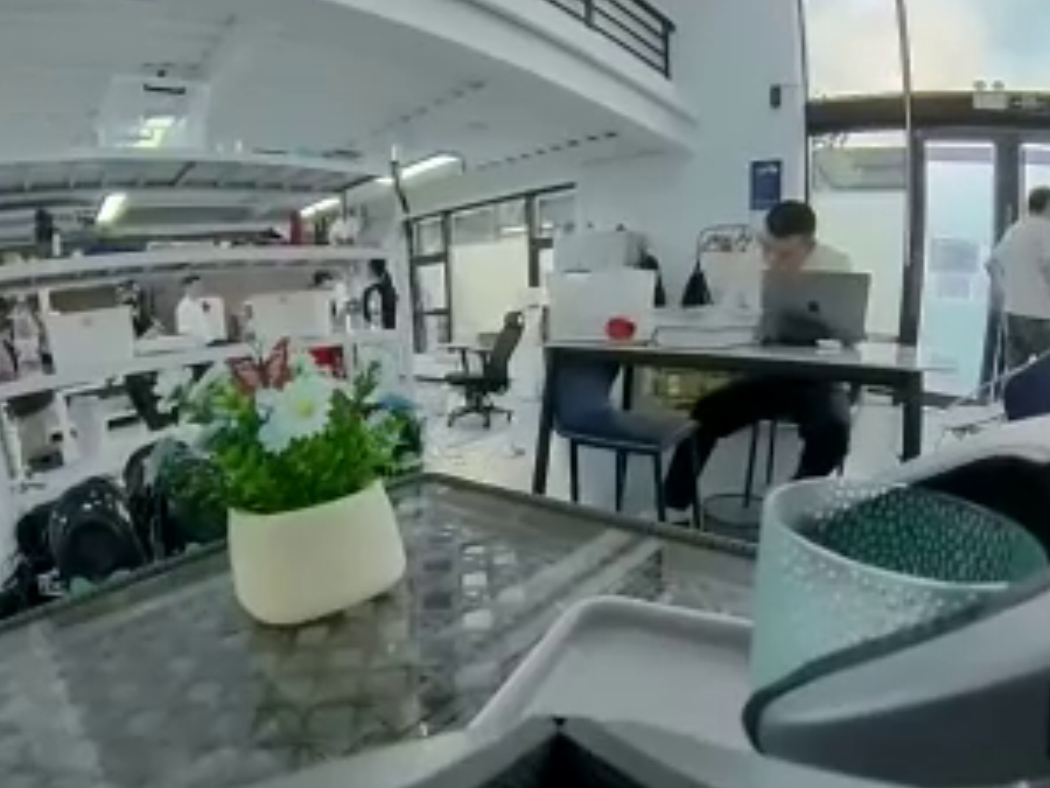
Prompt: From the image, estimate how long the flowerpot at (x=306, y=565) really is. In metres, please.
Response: 0.117 m.

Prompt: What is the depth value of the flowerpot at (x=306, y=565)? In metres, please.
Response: 0.318 m.

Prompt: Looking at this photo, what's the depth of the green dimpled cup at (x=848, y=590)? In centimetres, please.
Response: 10.7 cm.

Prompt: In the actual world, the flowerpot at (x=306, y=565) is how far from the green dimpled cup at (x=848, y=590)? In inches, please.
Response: 12.2 in.

